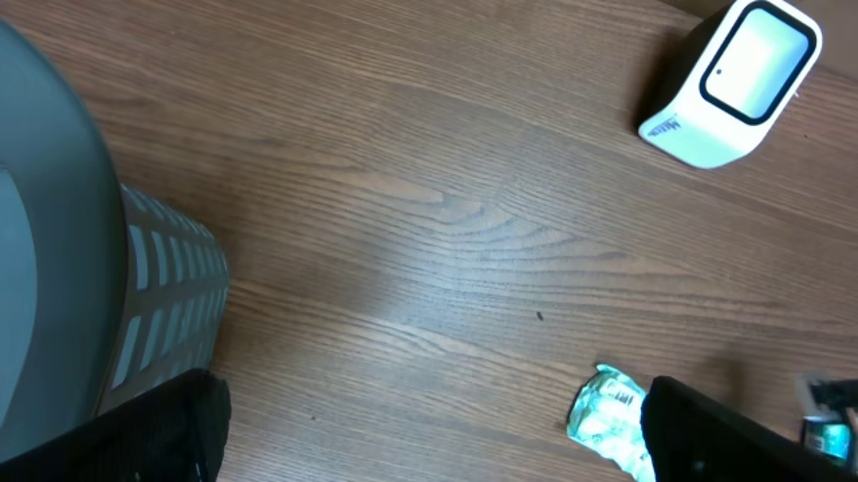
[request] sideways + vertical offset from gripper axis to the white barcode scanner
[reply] Right 26.3 centimetres / up 5.5 centimetres
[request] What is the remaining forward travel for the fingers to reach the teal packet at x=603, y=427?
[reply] About 20.9 centimetres
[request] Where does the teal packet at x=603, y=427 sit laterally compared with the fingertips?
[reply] Right 15.7 centimetres
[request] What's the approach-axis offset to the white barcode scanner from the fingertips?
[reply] About 31.9 centimetres
